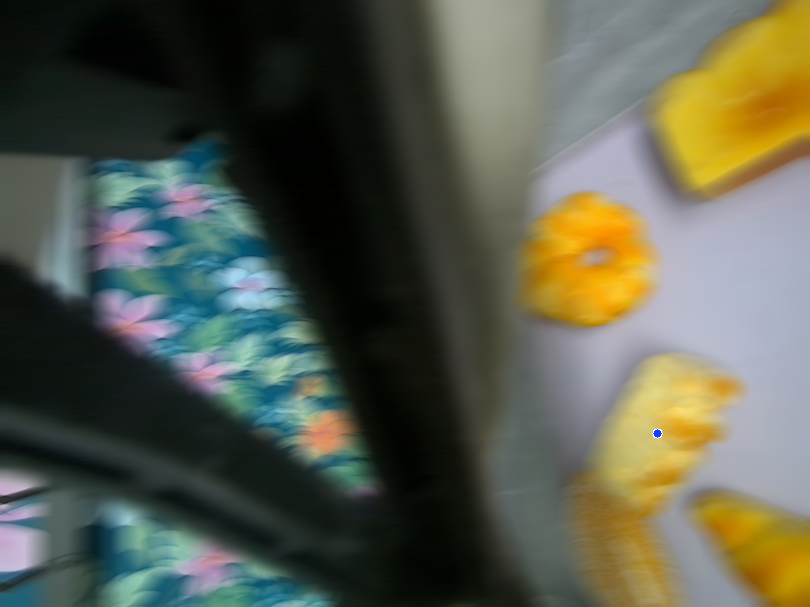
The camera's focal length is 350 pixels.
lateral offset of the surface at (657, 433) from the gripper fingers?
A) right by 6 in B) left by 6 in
A
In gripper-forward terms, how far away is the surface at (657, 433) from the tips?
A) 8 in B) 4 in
B
